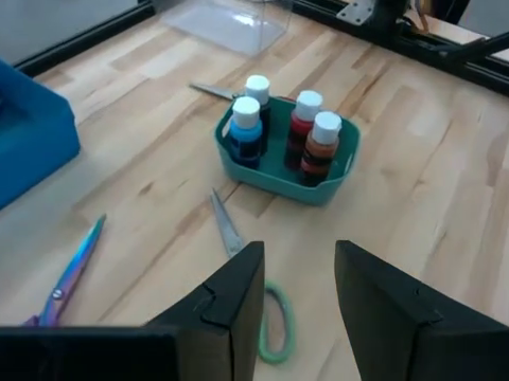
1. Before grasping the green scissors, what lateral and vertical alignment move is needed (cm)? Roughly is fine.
left: 1 cm, then down: 18 cm
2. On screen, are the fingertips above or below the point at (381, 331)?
above
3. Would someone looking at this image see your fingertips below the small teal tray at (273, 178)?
yes
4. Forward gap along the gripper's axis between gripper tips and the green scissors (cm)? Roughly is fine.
13 cm
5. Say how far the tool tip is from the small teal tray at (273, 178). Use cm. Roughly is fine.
26 cm
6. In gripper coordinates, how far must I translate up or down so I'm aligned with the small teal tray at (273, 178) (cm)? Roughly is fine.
down: 6 cm
